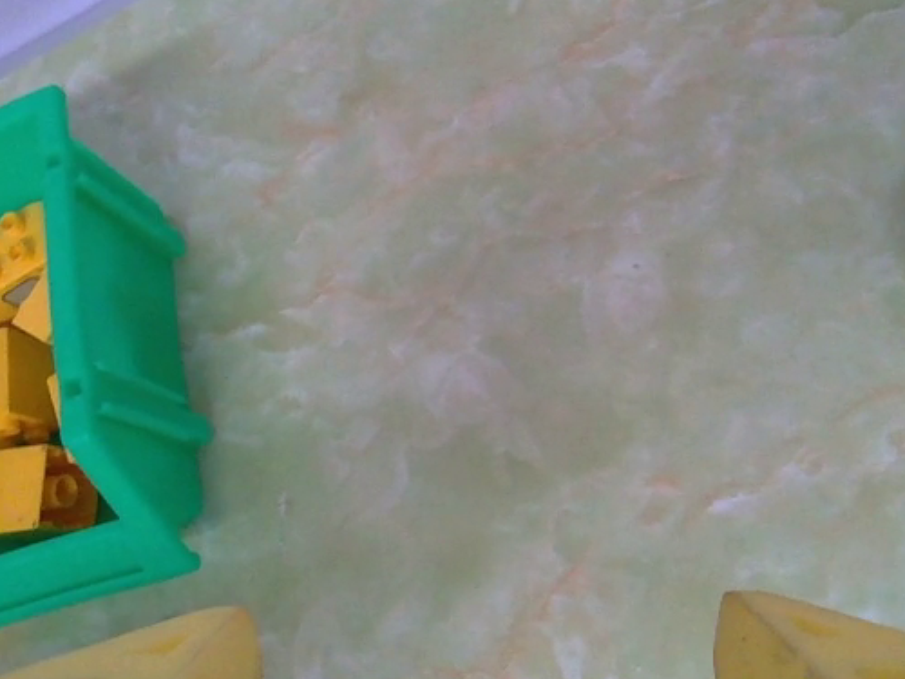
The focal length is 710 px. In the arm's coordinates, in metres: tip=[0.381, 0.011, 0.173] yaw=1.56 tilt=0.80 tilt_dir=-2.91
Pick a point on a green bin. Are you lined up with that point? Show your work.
Green bin: at (123, 392)
Where the gripper would land if it went straight down: (595, 612)
Error right in the image ≈ -0.146 m
Error up in the image ≈ 0.072 m
Image right, in the arm's axes = (cos(yaw), sin(yaw)) = (cos(1.56), sin(1.56)) = (0.011, 1.000)
Image up, in the arm's axes = (-sin(yaw), cos(yaw)) = (-1.000, 0.011)
Move = error right · image right + error up · image up = -0.146 · (0.011, 1.000) + 0.072 · (-1.000, 0.011) = (-0.074, -0.145) m
New position = tip + move = (0.381, 0.011) + (-0.074, -0.145) = (0.307, -0.134) m
Distance to move = √((-0.074)² + (-0.145)²) = 0.163 m
Lined up (within 0.02 m)? 0.163 ≥ 0.02, so no
